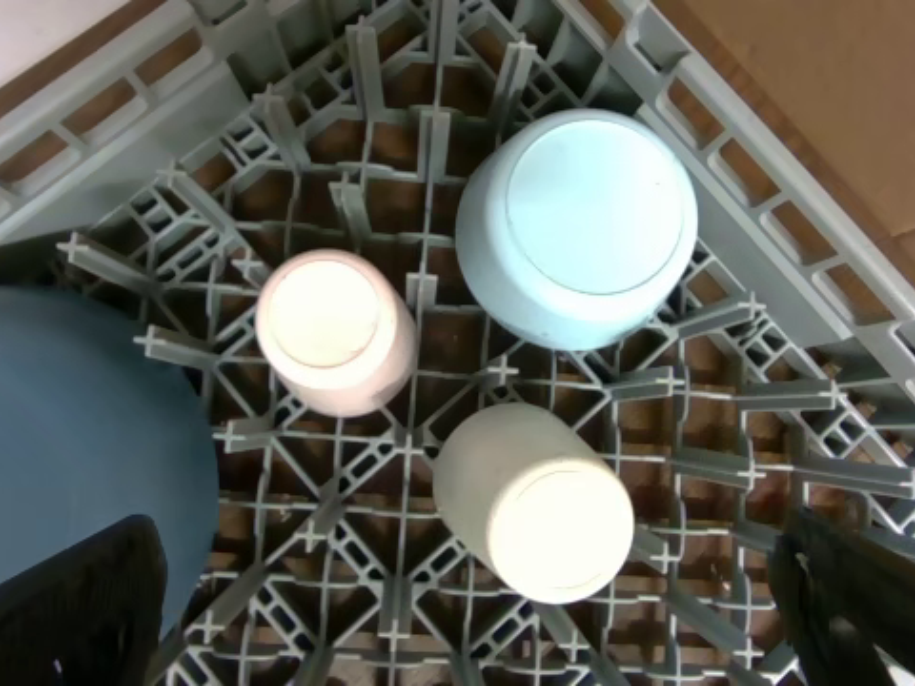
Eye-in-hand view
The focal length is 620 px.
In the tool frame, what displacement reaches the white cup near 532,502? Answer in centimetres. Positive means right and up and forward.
(2.7, -7.7, 11.0)
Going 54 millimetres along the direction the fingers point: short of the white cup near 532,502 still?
yes
